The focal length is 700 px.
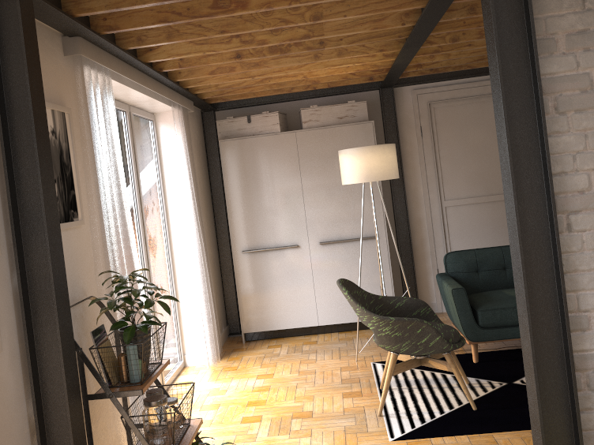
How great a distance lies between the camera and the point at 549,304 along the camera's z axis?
8.35 feet

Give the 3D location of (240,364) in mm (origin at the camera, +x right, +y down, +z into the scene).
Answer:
(-491, 1223, 6086)

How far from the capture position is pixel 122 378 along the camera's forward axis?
3.01 meters

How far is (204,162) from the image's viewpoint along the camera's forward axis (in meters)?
7.06

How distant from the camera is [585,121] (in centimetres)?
254

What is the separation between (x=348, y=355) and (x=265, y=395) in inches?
43.8

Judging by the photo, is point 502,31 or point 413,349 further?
point 413,349

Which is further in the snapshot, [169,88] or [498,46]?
[169,88]

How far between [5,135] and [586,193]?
2135 mm

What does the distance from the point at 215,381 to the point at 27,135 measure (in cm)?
344

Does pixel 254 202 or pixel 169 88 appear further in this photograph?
pixel 254 202

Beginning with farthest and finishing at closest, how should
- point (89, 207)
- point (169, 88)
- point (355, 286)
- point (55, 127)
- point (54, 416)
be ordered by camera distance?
1. point (169, 88)
2. point (355, 286)
3. point (89, 207)
4. point (55, 127)
5. point (54, 416)

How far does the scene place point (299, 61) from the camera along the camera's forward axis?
5.18 meters

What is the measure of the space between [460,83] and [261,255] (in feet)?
8.83

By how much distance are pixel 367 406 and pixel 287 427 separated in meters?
0.57

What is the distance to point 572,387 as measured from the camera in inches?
99.0

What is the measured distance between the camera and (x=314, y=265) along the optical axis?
6790 millimetres

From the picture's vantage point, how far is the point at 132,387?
9.67 ft

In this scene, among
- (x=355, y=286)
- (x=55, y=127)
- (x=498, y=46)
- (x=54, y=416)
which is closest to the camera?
(x=498, y=46)

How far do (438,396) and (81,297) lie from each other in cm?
251

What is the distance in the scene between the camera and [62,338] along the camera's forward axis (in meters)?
2.60

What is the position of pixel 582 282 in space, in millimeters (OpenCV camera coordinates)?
(1018, 214, 2573)

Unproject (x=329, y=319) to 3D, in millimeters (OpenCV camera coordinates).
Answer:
(312, 938, 6820)
